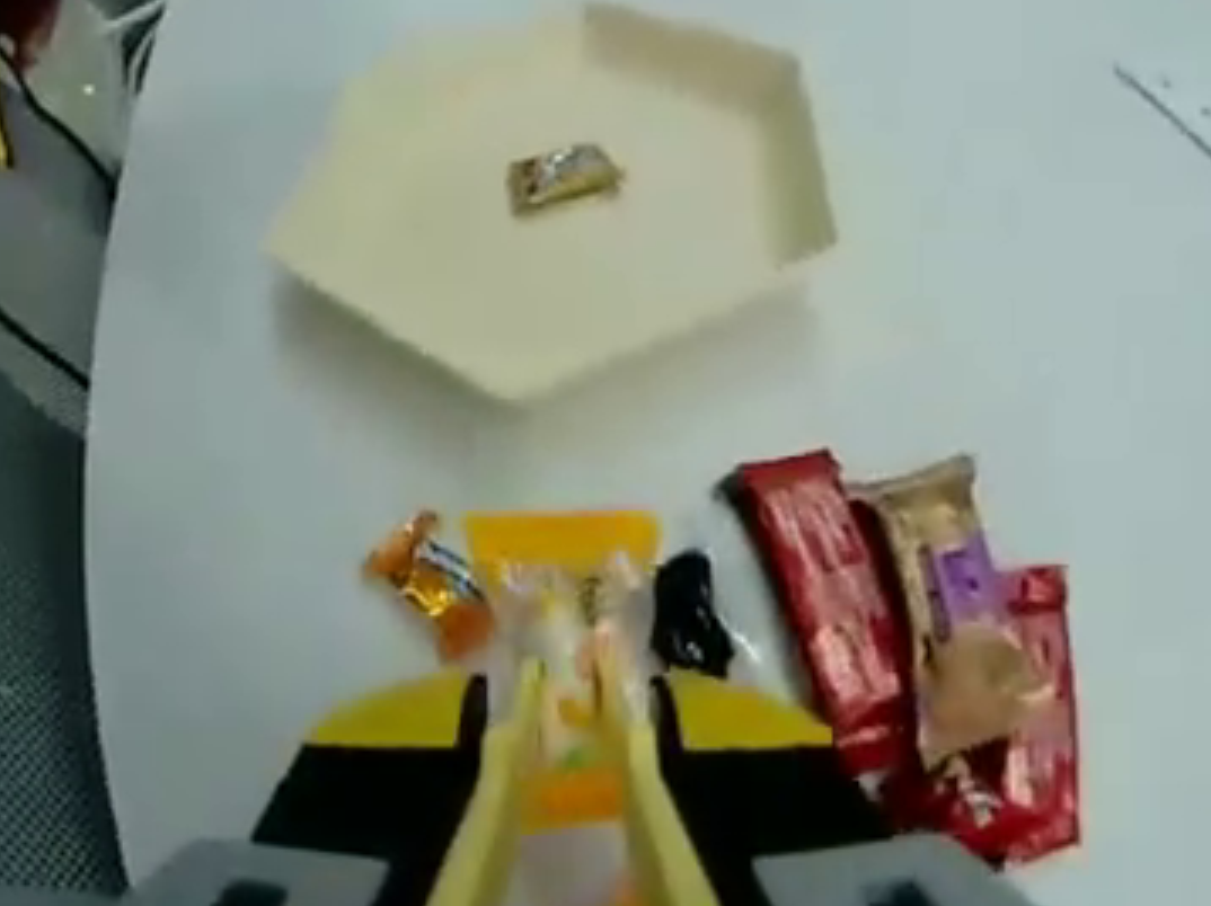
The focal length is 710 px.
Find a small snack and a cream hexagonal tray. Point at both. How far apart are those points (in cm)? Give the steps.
Small snack: at (563, 177), depth ≈ 27.5 cm
Cream hexagonal tray: at (404, 228), depth ≈ 27.8 cm
Offset across the image ≈ 6.7 cm
Depth offset = 27.8 − 27.5 = 0.3 cm
Straight-line distance = √(offset across the image² + depth offset²) = √(6.7² + 0.3²) = 6.7 cm
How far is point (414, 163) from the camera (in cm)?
29.9
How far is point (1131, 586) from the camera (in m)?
0.17
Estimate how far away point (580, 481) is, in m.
0.21
